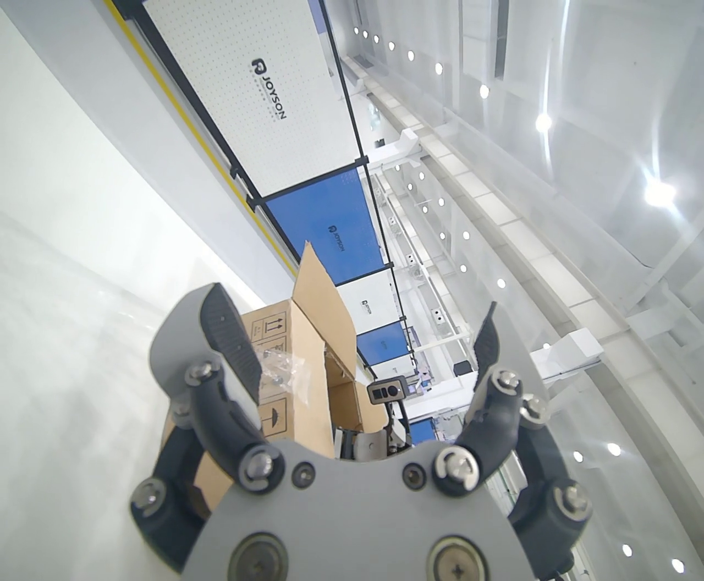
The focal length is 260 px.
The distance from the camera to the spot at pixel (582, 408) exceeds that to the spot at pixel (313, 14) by 14.7 feet.
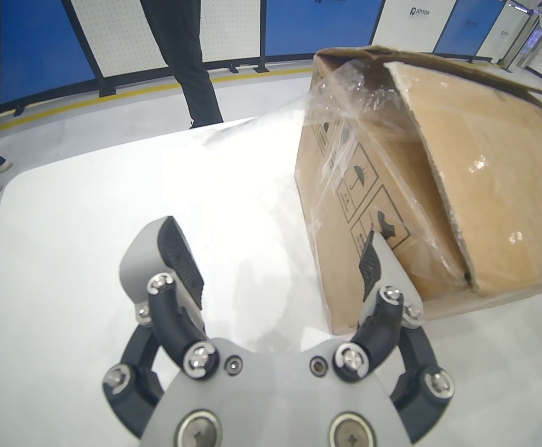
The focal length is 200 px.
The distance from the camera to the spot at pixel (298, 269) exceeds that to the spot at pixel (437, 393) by 0.6 feet.
